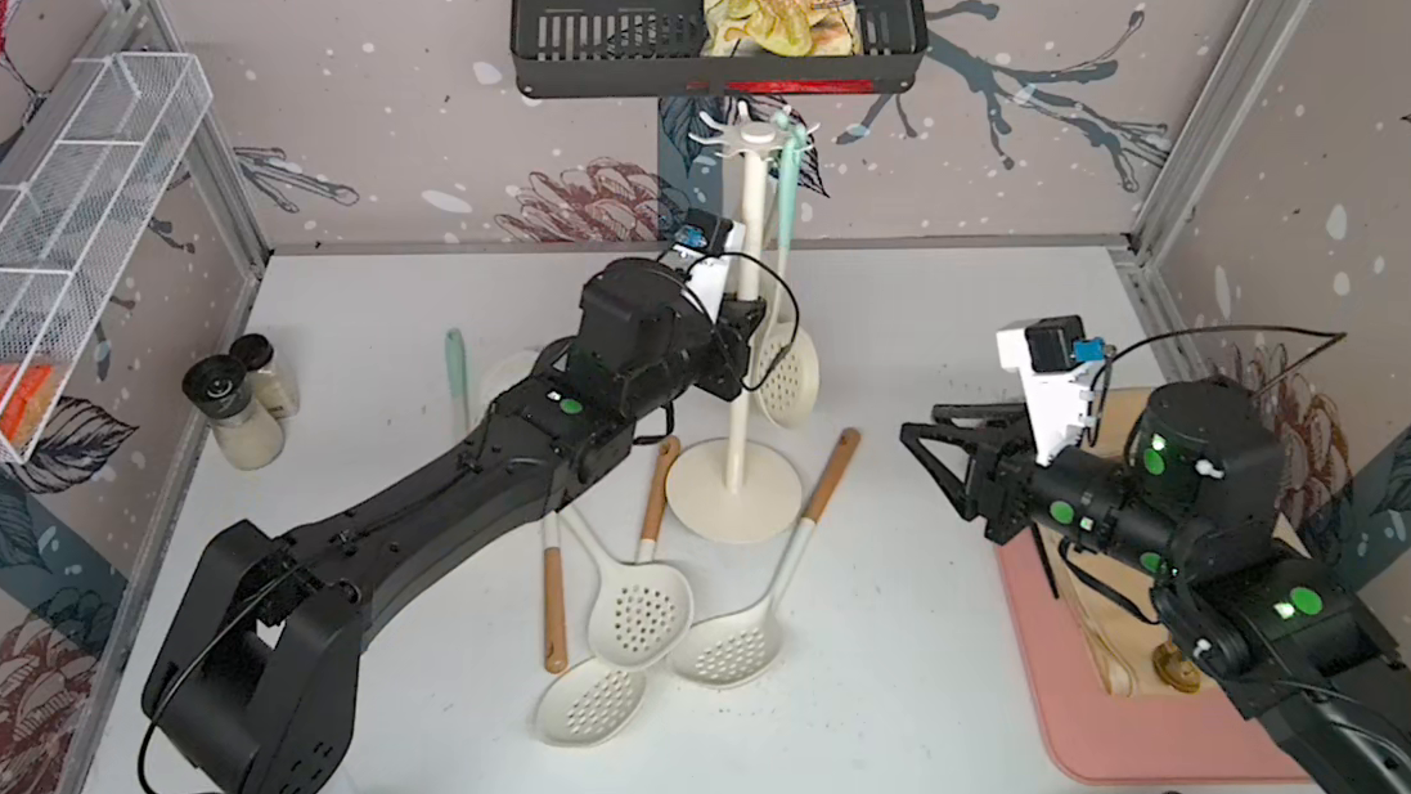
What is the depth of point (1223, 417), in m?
0.524
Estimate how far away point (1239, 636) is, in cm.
50.0
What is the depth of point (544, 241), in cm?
127.9
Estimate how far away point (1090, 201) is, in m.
1.248
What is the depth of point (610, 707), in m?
0.835
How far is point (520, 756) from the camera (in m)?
0.839
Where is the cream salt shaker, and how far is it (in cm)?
(275, 397), 102.7 cm
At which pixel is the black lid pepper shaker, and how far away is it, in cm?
(216, 385), 95.7 cm
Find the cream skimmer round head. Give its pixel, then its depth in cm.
(598, 699), 84.8 cm
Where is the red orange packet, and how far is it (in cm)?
(17, 398), 66.5 cm
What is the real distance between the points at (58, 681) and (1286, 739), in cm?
97.5
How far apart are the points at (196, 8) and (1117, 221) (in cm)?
115.7
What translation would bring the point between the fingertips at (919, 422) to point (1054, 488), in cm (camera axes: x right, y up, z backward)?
6.0, -3.2, 9.5
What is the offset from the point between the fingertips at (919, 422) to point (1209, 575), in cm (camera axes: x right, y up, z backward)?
12.0, -7.0, 16.3
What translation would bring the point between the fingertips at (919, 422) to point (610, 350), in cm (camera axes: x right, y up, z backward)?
-22.8, 5.6, 6.5
